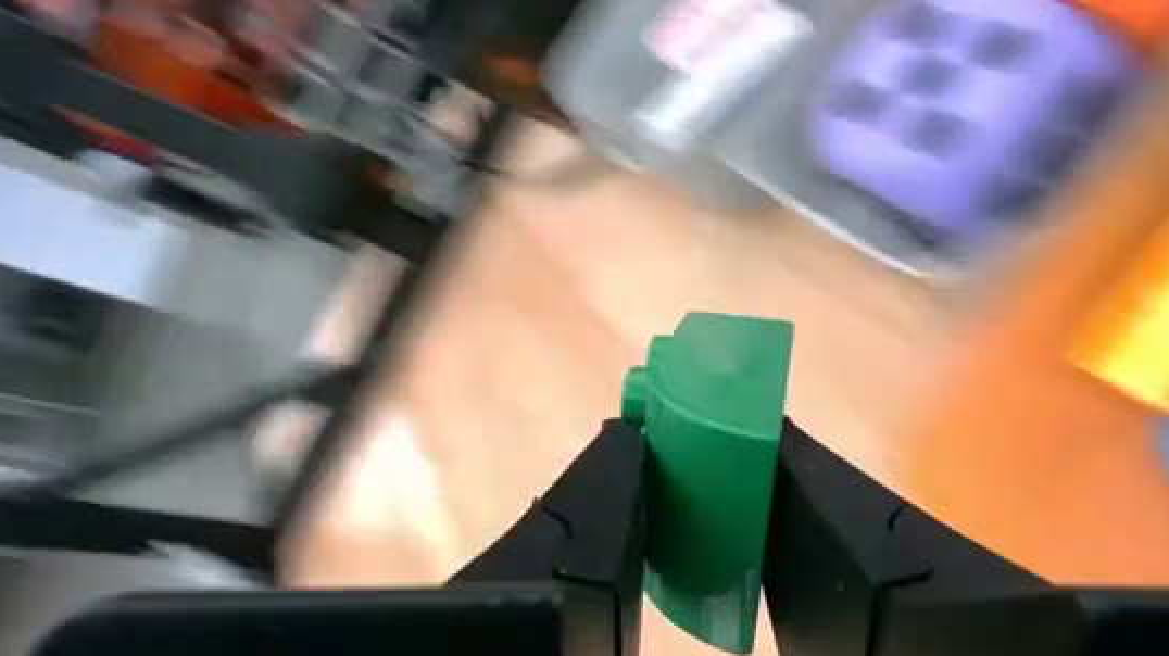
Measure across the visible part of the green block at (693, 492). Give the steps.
Real size ≈ 4.6 cm
Opposite edges: (679, 626), (714, 313)
Size in the image = √((714 − 679)² + (626 − 313)²) = 315 px
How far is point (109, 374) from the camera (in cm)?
436.9
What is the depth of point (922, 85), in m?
0.238
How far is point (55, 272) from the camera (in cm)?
412.9
